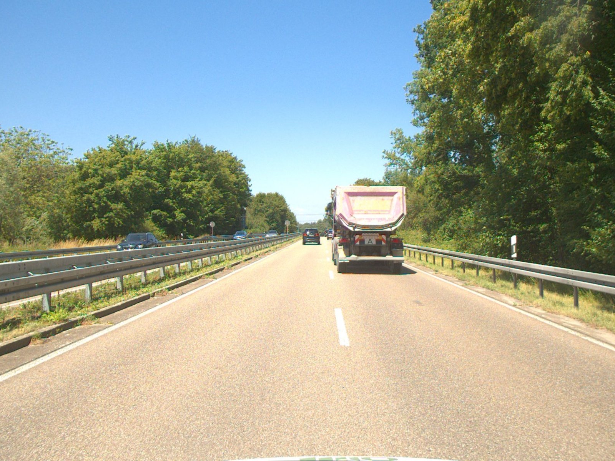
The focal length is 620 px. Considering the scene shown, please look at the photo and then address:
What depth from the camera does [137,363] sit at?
7.23 m

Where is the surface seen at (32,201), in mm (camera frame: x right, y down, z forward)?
(-21338, -2107, 48429)

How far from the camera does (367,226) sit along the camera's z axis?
21.1 meters

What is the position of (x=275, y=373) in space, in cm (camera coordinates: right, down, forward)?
(-35, 149, 682)

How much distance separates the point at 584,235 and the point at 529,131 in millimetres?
5317

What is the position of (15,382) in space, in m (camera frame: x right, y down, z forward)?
(-3.00, 1.49, 6.45)

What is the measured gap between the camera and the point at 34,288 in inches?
387

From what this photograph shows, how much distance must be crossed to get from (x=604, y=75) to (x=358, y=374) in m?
9.34

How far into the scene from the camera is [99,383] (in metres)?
6.31

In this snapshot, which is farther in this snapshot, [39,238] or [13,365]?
[39,238]

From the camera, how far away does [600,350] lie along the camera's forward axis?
8.14 m

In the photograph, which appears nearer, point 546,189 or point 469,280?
point 469,280

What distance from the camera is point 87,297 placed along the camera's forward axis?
1354 centimetres

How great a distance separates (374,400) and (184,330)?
4.69 m

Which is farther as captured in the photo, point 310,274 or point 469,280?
point 310,274

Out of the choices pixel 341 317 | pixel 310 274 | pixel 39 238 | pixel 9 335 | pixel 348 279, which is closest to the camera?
pixel 9 335

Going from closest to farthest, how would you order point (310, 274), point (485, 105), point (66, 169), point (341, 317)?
point (341, 317) → point (485, 105) → point (310, 274) → point (66, 169)

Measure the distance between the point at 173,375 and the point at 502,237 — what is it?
63.5 feet

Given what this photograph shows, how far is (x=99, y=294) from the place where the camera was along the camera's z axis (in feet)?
45.3

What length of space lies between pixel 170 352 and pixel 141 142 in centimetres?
6627

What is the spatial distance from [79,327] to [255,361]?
389cm

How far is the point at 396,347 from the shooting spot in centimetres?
836

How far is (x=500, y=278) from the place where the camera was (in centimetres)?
1937
